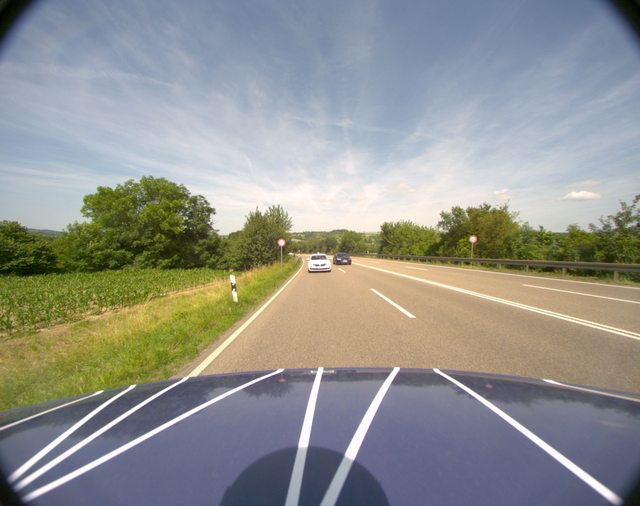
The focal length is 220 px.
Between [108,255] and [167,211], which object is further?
[167,211]

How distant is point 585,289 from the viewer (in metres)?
8.87

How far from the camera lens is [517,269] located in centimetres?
1691

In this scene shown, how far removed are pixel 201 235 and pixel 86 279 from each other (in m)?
16.3

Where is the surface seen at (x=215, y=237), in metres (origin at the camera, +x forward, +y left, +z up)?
(32.49, 15.31, 2.62)

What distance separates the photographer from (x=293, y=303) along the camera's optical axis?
746cm

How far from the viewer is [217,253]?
33.2m

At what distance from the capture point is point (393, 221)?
46.0 metres

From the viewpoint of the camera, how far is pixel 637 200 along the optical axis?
11.1m

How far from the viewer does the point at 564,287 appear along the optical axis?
927 centimetres

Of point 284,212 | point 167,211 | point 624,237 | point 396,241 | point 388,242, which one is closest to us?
point 624,237

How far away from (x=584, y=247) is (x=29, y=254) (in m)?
38.8

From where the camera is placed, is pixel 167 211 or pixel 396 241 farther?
pixel 396 241

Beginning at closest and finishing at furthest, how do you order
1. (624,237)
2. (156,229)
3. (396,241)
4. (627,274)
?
(627,274)
(624,237)
(156,229)
(396,241)

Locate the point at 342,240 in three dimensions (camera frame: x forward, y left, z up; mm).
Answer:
(77818, -7228, 5251)

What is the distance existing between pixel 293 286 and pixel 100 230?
1016 inches

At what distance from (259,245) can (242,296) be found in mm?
22707

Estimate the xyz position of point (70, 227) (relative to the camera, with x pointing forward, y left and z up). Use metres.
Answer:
(21.35, 23.78, 2.67)

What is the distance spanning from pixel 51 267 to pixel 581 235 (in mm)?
38974

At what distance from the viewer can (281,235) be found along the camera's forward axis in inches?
1239

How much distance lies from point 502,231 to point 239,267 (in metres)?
31.4

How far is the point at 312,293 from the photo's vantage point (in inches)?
363

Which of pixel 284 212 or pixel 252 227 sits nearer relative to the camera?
pixel 252 227
